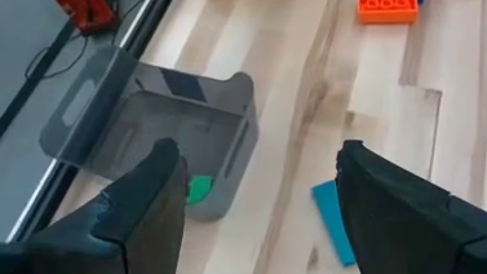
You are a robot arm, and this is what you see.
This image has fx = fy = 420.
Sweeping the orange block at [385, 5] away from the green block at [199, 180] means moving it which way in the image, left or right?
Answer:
right
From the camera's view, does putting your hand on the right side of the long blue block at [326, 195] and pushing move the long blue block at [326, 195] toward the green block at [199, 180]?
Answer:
yes
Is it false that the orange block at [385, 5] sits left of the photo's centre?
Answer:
yes
